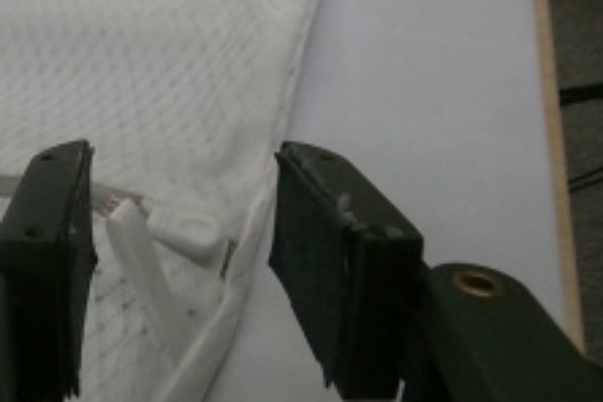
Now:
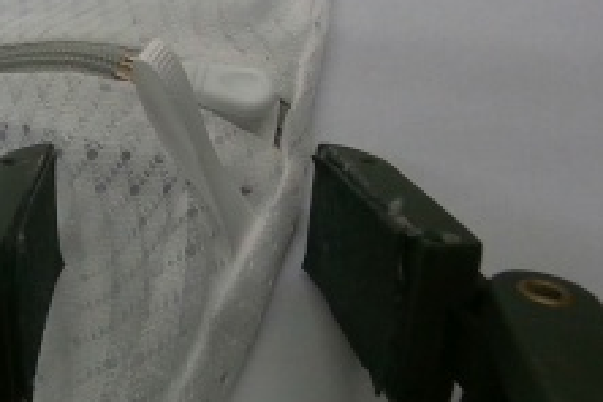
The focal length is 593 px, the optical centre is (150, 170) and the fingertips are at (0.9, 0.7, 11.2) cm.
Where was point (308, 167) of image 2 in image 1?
[247, 294]
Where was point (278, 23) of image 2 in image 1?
[237, 176]
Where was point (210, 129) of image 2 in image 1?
[166, 264]
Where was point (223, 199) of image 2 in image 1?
[170, 319]
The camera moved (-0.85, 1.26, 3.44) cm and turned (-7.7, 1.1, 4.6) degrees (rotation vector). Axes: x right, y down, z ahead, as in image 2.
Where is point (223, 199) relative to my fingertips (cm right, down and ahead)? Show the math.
Same point in image 1: (170, 319)
Lens distortion: small
Without the rotation = (170, 319) rotated by (7.7, -1.1, -4.6) degrees = (167, 235)
Disparity in x = 167 - 223 = -56 px
Pixels from centre = 167 - 150 = 17 px
Depth = (focal length × move right - pixels from centre × move ahead) / disparity = (593 × (-0.85) - 17 × 3.44) / (-56) = (-504.05 - 58.48) / (-56) = -562.53 / (-56) = 10.0 cm
Right of the camera = (x - centre x) × depth / focal length = (223 - 150) × 10.0 / 593 = 1.2 cm
Down from the camera = (y - centre y) × depth / focal length = (199 - 170) × 10.0 / 593 = 0.5 cm
From the fingertips = (right, down, depth) - fingertips = (1.2, 0.5, 10.0) - (0.9, 0.7, 11.2) = (0.3, -0.2, -1.2) cm
Between the fingers? yes
